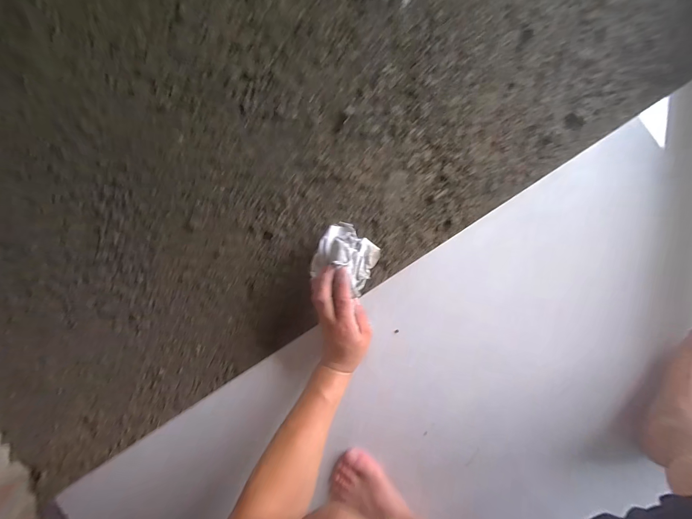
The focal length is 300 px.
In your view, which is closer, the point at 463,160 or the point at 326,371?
the point at 326,371

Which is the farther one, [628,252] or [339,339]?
[628,252]

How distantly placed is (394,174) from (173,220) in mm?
390

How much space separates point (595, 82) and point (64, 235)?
0.934 metres

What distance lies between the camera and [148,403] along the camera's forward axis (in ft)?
1.679

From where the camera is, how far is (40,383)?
0.513 metres

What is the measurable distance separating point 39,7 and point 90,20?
7.7 centimetres

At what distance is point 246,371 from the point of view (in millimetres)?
512

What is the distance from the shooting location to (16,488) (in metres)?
0.495

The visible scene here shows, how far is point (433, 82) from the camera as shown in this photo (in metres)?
0.510

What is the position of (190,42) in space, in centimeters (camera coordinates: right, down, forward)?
(-27.2, -37.8, 51.7)

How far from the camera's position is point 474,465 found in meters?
0.501

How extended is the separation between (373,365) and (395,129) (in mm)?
407

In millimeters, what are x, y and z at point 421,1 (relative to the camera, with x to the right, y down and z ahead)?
(129, -441, 509)

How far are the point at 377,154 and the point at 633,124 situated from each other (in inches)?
16.65

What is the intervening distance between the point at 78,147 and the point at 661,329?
1018 mm

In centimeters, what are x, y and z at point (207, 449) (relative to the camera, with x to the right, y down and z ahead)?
(-24.2, 33.2, 51.7)

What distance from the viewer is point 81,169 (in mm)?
504

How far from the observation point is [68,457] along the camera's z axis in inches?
20.15

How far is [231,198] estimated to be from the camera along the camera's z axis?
51.2cm
